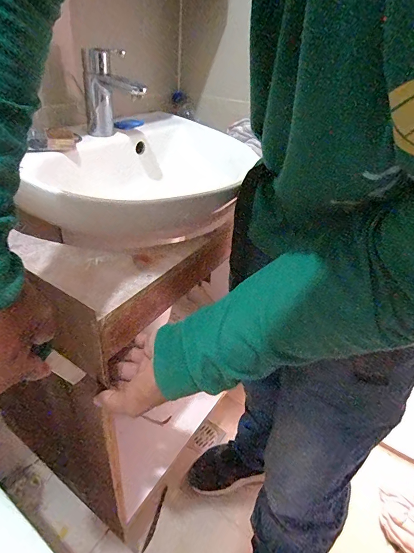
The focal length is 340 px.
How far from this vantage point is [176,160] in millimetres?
841

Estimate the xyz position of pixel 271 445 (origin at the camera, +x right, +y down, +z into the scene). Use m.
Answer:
(0.093, 0.243, 0.525)

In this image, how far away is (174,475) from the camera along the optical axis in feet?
3.295

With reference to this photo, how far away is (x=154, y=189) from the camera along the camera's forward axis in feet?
2.616

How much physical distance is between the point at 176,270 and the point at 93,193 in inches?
11.62

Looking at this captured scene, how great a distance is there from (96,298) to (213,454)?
784mm

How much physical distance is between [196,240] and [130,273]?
12.0 cm

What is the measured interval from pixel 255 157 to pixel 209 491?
2.896ft

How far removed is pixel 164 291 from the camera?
0.493m

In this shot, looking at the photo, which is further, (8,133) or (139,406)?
(139,406)

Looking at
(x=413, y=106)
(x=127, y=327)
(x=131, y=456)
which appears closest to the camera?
(x=413, y=106)

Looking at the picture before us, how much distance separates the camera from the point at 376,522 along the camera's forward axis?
96.6 centimetres

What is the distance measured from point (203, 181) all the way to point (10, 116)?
0.673 metres

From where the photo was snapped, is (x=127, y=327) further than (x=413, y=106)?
Yes

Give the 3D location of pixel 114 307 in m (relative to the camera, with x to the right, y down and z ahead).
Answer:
(-0.110, 0.035, 0.413)

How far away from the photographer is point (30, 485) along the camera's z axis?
0.931 m

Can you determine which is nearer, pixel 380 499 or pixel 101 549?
pixel 101 549

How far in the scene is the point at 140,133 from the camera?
733 mm

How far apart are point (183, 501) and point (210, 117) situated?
39.64 inches

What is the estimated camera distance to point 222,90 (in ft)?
2.832

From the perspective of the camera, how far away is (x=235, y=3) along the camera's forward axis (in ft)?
2.473

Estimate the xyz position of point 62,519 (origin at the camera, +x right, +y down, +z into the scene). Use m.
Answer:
(-0.349, 0.578, 0.875)

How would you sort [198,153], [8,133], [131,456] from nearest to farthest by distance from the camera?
[8,133], [131,456], [198,153]
